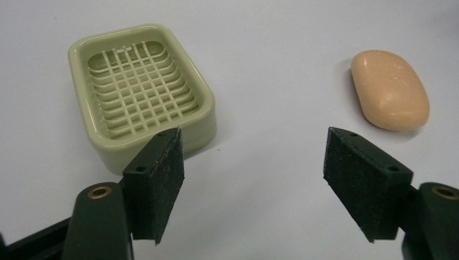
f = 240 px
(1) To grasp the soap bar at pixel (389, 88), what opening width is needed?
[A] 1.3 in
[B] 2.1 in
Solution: B
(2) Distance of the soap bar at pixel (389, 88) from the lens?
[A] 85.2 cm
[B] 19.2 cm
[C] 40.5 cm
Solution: B
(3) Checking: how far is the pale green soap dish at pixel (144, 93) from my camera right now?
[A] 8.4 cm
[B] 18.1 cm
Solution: B
